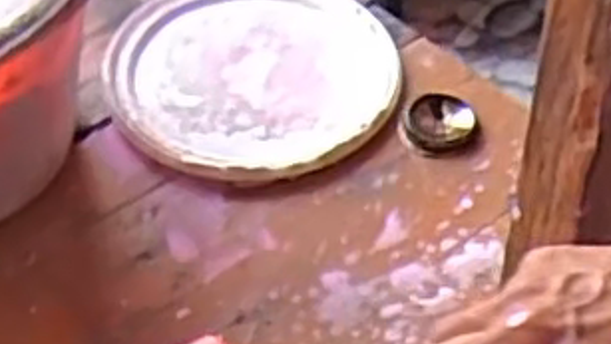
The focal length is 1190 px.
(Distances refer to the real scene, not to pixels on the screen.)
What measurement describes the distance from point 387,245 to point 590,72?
9.42 inches

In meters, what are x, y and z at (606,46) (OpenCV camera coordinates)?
(0.113, -0.047, 0.441)

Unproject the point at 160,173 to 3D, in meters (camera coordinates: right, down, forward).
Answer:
(-0.085, 0.001, 0.705)

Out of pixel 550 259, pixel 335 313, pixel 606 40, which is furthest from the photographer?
pixel 335 313

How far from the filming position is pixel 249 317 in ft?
2.10

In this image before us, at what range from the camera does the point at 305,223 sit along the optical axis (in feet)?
2.22

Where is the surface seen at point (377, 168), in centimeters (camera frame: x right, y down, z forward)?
(4.3, -0.2, 70.8)

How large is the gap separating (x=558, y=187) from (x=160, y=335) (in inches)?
9.57

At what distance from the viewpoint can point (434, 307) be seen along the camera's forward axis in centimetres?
64.0

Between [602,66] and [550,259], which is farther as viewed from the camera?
[602,66]

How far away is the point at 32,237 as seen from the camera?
2.253 feet

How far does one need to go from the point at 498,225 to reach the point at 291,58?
0.18 m

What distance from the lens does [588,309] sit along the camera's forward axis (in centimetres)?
37.5

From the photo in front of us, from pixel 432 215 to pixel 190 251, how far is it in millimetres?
140

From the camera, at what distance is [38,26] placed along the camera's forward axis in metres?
0.55

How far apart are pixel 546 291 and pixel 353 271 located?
0.28m

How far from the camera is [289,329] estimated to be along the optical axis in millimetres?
634

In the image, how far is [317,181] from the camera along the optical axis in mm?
699

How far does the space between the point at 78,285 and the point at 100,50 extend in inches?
7.93

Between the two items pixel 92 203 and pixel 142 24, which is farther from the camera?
pixel 142 24

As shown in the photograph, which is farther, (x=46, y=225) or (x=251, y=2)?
(x=251, y=2)

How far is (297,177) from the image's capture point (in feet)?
2.29

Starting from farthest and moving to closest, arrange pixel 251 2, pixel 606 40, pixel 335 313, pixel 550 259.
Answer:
1. pixel 251 2
2. pixel 335 313
3. pixel 606 40
4. pixel 550 259
